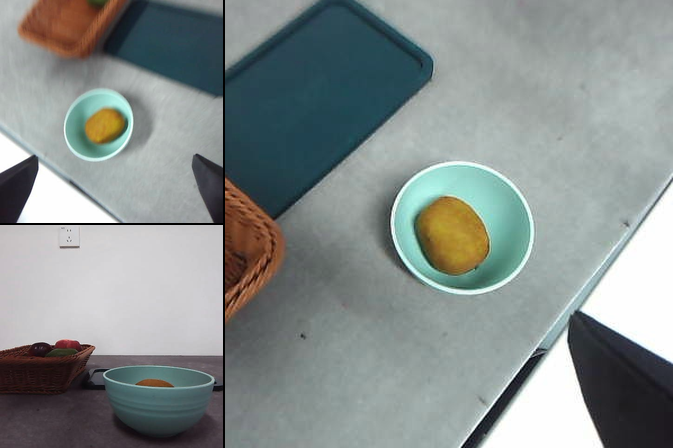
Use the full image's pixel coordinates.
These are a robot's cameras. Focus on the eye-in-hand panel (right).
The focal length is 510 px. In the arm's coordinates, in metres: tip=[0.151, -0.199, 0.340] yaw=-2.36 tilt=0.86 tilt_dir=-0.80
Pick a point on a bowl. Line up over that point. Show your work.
Bowl: at (414, 199)
Spot straight below the gripper: (393, 440)
Error right in the picture ~ 0.020 m
Error up in the picture ~ 0.197 m
Picture right, in the arm's axes = (cos(yaw), sin(yaw)) = (cos(-2.36), sin(-2.36)) = (-0.710, -0.704)
Picture up, in the arm's axes = (-sin(yaw), cos(yaw)) = (0.704, -0.710)
Move = error right * picture right + error up * picture up = 0.020 * (-0.710, -0.704) + 0.197 * (0.704, -0.710) = (0.124, -0.154) m
Goal = tip + move = (0.151, -0.199) + (0.124, -0.154) = (0.275, -0.353) m
Length of the move = sqrt(0.124**2 + (-0.154)**2) = 0.198 m
Lined up before the move (within 0.02 m)? 0.198 >= 0.02, so no
